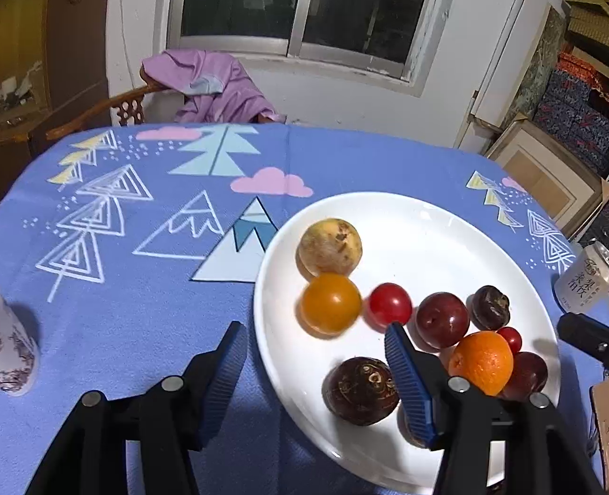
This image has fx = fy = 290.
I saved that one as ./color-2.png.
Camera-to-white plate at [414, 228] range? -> about 0.267 meters
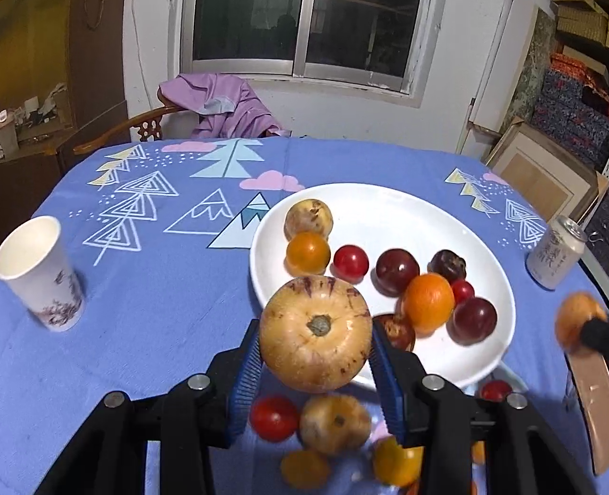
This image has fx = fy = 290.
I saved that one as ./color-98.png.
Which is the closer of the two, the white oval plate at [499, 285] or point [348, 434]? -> point [348, 434]
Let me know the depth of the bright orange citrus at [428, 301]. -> about 0.201 meters
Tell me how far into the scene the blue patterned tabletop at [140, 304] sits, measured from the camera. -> about 0.225 meters
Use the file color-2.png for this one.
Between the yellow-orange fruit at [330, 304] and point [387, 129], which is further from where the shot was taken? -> point [387, 129]
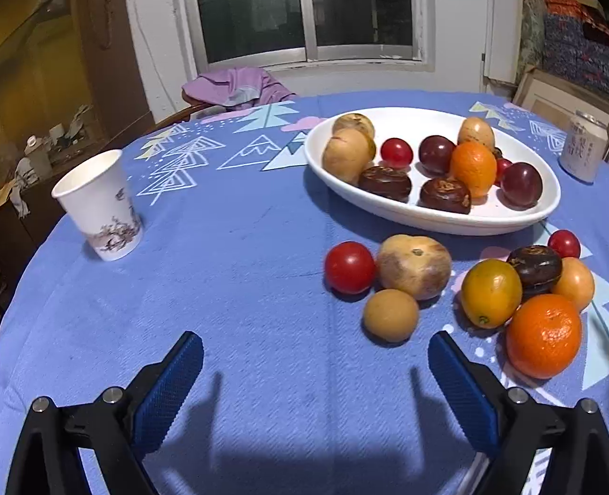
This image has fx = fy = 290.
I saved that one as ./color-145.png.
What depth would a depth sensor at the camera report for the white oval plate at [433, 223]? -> about 0.171 meters
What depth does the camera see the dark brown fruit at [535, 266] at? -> about 0.135 meters
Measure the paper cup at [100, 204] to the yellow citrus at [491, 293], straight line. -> about 0.275 meters
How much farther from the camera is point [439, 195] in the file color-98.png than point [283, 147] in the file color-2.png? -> 0.069 meters
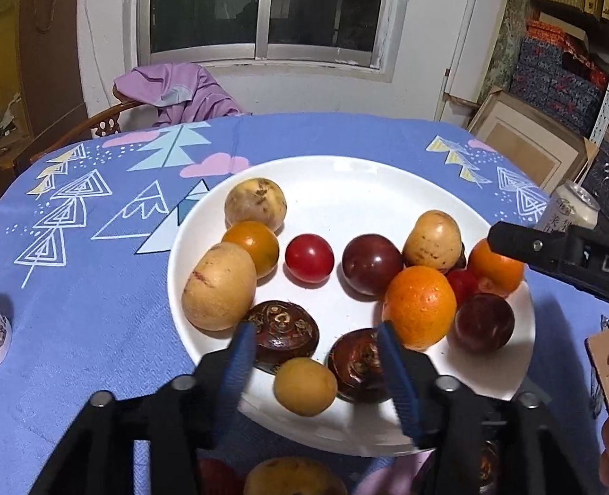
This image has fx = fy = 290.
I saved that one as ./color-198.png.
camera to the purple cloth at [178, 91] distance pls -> about 0.761 meters
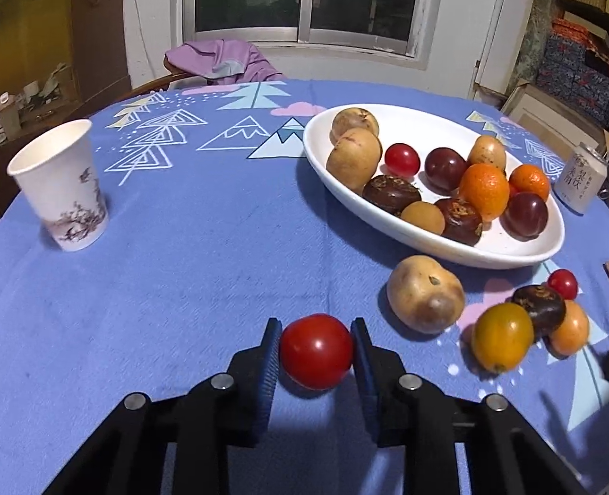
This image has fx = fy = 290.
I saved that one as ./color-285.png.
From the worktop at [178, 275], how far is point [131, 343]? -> about 0.052 meters
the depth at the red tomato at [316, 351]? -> about 0.104 meters
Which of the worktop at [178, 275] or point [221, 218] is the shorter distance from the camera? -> the worktop at [178, 275]
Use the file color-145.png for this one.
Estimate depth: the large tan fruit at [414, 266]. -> about 0.147 meters
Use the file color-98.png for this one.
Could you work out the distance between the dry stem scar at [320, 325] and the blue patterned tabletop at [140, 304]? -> about 0.197 meters
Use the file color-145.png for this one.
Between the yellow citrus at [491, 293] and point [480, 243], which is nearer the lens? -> the yellow citrus at [491, 293]
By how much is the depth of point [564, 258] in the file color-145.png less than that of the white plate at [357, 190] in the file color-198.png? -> 0.131 meters
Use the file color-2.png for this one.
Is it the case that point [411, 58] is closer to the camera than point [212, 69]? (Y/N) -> N
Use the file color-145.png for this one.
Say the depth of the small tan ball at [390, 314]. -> about 0.136 meters
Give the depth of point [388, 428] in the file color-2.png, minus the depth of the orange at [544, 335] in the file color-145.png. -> 0.045 meters
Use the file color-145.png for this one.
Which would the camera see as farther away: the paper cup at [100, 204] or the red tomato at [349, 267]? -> the paper cup
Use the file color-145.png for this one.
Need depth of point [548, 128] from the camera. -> about 0.374 meters
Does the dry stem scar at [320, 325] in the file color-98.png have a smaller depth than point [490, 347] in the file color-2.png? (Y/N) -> Y
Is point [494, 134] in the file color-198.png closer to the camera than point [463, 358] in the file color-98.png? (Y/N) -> N
